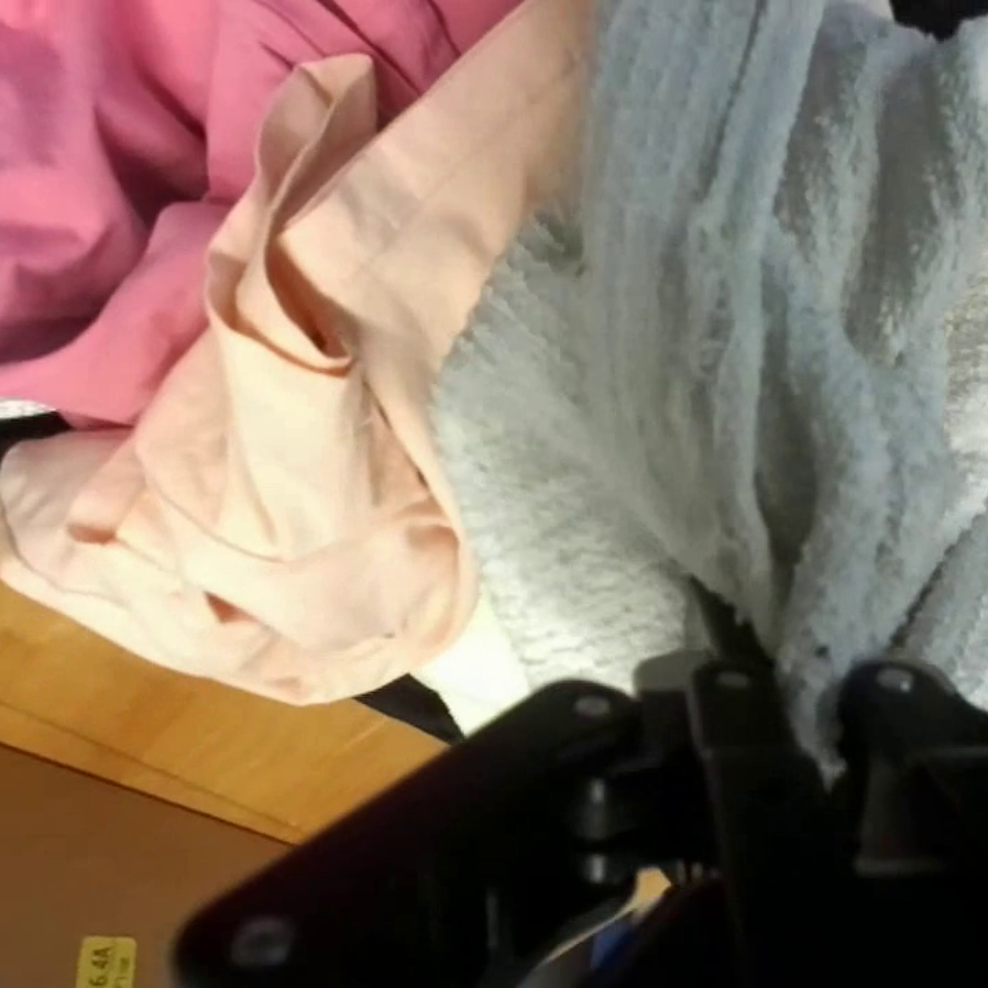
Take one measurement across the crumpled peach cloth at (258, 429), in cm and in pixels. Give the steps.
Real span ≈ 20.2 cm
Edge pixels: (207, 678), (335, 56)
Span in the image = √((335 - 207)² + (678 - 56)²) = 635 px
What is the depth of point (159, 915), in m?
0.528
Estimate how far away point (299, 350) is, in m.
0.255
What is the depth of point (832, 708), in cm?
13.4
